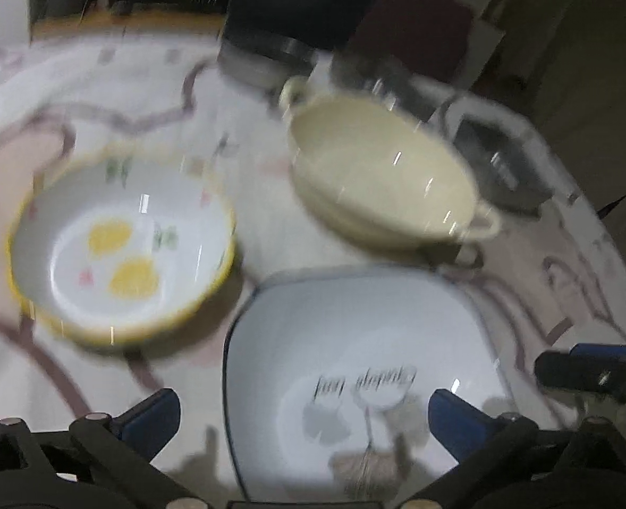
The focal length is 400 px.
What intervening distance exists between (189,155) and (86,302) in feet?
0.548

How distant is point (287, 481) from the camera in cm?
20.4

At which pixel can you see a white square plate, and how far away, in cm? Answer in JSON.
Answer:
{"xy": [358, 339], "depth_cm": 26.3}

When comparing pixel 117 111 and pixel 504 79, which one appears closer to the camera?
pixel 117 111

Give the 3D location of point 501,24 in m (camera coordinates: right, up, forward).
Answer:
(1.158, 1.464, 1.973)

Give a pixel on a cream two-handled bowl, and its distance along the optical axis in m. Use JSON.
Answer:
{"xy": [380, 174], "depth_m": 0.410}

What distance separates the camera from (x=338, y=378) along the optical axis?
25.5cm

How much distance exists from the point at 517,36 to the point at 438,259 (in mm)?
2952

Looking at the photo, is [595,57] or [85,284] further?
[595,57]

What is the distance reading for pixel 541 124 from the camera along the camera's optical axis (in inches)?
99.25

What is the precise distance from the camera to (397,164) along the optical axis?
0.411 metres

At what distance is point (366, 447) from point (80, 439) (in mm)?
198

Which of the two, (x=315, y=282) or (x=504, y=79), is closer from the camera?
(x=315, y=282)

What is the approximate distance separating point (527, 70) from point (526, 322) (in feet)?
10.158

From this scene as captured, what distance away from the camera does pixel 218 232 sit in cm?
25.8

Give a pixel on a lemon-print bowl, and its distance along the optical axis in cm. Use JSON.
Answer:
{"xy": [119, 248], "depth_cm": 25.5}

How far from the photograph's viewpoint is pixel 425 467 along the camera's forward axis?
23.2cm

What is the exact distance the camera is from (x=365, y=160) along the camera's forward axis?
0.414 m

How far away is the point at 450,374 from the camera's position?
0.252 m

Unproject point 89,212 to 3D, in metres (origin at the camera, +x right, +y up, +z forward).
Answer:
(-0.162, 0.035, 0.258)
